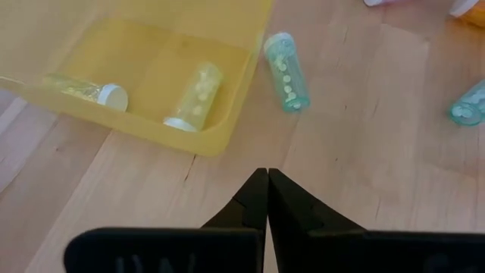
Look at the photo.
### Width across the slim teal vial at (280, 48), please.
25 mm

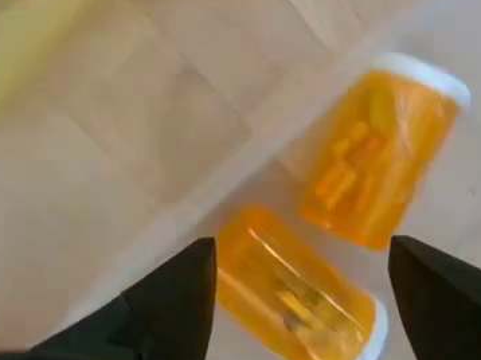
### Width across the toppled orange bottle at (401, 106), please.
41 mm

